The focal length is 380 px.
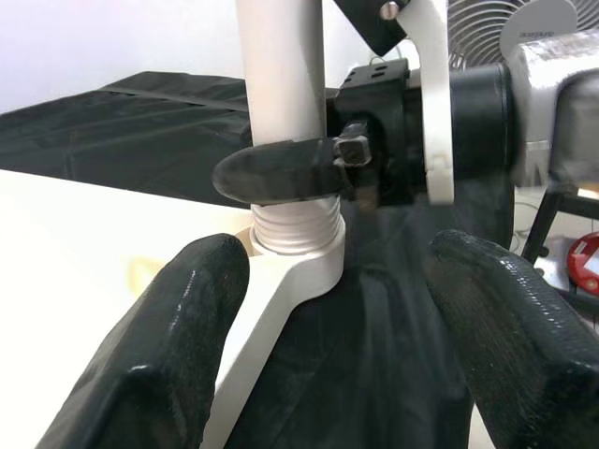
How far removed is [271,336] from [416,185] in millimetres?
111

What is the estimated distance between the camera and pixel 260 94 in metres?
0.182

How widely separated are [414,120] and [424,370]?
0.411 feet

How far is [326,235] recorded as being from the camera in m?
0.222

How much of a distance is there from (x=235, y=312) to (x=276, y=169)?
3.06 inches

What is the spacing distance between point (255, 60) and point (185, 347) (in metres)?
0.151

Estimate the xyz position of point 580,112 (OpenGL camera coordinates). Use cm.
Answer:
(9.2, 3.6, -12.7)

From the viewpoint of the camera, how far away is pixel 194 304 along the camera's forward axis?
0.067m

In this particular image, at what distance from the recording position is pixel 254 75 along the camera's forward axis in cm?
18.0

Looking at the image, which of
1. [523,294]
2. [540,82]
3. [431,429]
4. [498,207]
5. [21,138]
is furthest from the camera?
[21,138]

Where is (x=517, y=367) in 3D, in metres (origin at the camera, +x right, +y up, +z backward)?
(0.035, -0.024, -0.062)

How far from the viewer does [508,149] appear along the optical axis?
0.474 ft

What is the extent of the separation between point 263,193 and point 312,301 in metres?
0.097

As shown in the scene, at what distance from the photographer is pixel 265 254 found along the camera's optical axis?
8.90 inches

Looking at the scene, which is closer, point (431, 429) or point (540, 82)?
point (540, 82)

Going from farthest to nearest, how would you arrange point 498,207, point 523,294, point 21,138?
point 21,138, point 498,207, point 523,294

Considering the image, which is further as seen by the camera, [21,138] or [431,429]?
[21,138]

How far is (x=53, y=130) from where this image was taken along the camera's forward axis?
0.519 metres

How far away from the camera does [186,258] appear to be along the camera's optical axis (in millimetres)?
81

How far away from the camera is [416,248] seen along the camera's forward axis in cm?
26.7

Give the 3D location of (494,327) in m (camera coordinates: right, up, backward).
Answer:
(0.034, -0.019, -0.069)

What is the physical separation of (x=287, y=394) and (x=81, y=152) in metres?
0.407

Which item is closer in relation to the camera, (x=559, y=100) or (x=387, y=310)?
(x=559, y=100)
